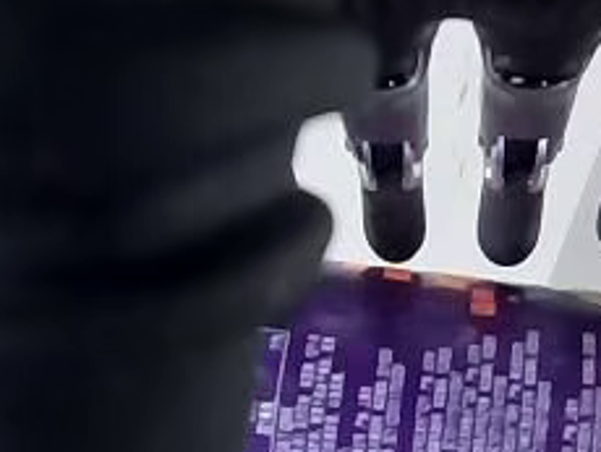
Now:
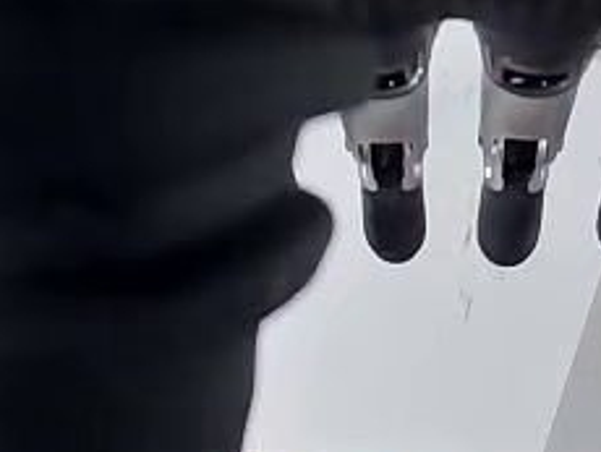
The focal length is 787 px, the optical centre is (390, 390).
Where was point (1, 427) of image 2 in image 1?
on the gripper
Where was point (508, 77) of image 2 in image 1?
on the gripper
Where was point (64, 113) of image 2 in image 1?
on the gripper
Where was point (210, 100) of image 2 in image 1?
on the gripper
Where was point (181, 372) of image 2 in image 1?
on the gripper
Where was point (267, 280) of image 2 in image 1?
on the gripper
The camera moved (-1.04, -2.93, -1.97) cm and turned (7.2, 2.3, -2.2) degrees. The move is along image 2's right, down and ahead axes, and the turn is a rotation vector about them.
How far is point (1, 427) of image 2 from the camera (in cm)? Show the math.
In image 1: it moves with the camera, so can't triangulate
Depth by eye ≈ 5.4 cm
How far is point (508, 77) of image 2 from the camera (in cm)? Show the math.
In image 1: it moves with the camera, so can't triangulate
Depth by eye ≈ 13.6 cm
